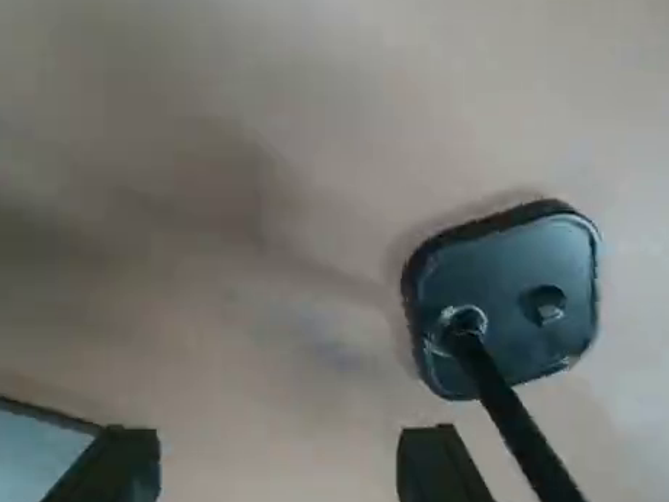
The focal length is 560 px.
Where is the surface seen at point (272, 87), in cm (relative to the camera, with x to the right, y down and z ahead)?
(-3.1, -8.0, 27.5)

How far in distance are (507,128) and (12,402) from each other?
0.321 metres

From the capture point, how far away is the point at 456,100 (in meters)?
0.301

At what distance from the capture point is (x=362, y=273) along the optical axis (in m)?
0.335

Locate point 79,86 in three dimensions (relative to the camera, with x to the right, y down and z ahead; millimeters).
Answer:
(-117, -75, 253)

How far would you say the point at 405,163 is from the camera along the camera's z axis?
310 mm

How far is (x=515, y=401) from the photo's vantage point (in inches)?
11.36

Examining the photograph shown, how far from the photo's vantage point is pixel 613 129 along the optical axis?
0.332m

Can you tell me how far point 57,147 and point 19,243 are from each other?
0.182 ft

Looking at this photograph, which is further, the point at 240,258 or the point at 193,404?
the point at 193,404

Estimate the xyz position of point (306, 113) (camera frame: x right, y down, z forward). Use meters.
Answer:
(-0.014, -0.069, 0.285)

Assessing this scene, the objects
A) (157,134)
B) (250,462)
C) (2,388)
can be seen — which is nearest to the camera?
(157,134)

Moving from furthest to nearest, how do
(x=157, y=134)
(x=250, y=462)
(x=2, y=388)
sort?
(x=250, y=462) > (x=2, y=388) > (x=157, y=134)

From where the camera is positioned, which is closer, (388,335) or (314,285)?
(314,285)

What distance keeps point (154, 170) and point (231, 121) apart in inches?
1.81

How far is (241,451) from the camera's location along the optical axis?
14.76 inches

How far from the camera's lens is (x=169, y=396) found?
0.341m

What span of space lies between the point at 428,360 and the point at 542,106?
165 millimetres

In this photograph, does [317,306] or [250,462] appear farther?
[250,462]

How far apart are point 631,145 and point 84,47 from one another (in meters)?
0.305

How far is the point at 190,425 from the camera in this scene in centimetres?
35.4

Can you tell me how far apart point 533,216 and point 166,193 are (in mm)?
207

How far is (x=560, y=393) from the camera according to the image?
0.425 metres
